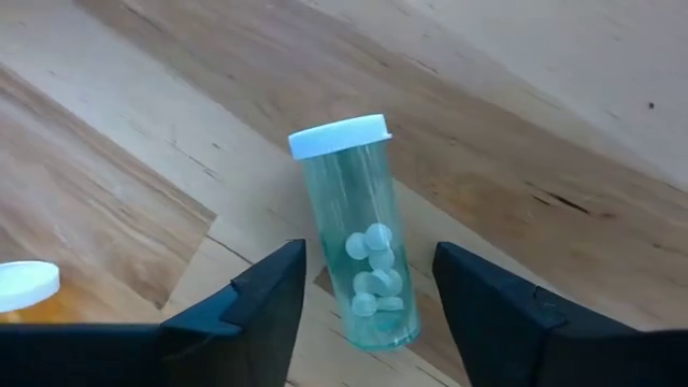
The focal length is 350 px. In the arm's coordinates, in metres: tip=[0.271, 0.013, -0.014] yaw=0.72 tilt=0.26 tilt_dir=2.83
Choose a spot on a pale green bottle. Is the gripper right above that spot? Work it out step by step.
Pale green bottle: at (360, 253)
Spot straight below the gripper: (378, 257)
Error right in the picture ≈ -0.005 m
Error up in the picture ≈ 0.004 m
Picture right, in the arm's axes = (cos(yaw), sin(yaw)) = (cos(0.72), sin(0.72)) = (0.752, 0.659)
Picture up, in the arm's axes = (-sin(yaw), cos(yaw)) = (-0.659, 0.752)
Move = error right × picture right + error up × picture up = -0.005 × (0.752, 0.659) + 0.004 × (-0.659, 0.752) = (-0.006, 0.000) m
Target = tip + move = (0.271, 0.013) + (-0.006, 0.000) = (0.265, 0.013) m
Length of the move = √((-0.006)² + 0.000²) = 0.006 m
Lined up (within 0.02 m)? 0.006 < 0.02, so yes
